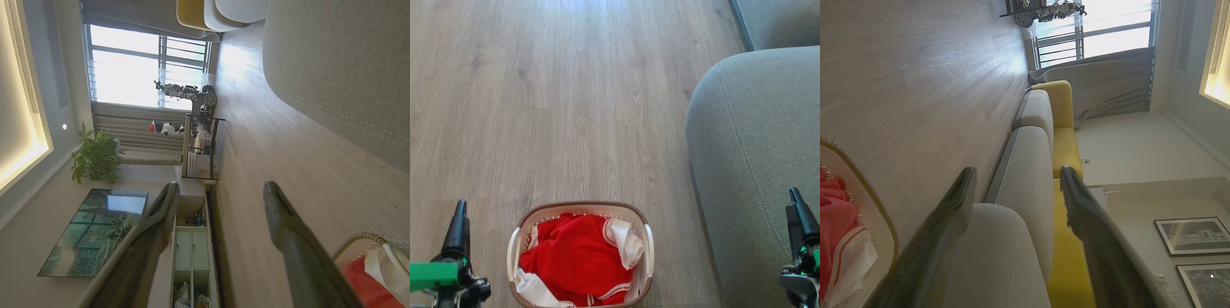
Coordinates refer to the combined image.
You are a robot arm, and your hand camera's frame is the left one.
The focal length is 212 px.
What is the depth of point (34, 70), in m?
2.725
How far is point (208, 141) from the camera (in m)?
2.967
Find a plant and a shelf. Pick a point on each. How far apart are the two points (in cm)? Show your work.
Plant: at (94, 157), depth ≈ 308.1 cm
Shelf: at (198, 141), depth ≈ 310.3 cm
Gap across the image ≈ 153.7 cm
Depth gap = 310.3 - 308.1 = 2.2 cm
Distance = √(gap across the image² + depth gap²) = √(153.7² + 2.2²) = 153.7 cm
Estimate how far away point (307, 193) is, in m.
0.800
